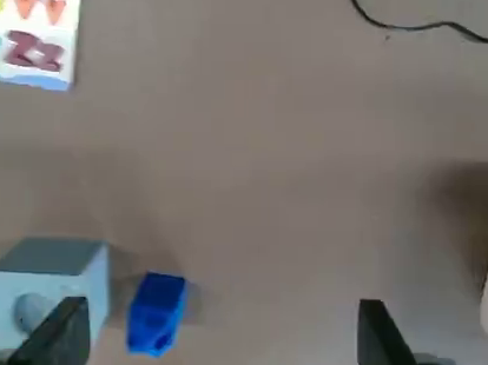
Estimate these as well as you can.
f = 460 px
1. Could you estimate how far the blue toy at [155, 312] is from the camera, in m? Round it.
0.44
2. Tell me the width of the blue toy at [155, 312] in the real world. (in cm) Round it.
6
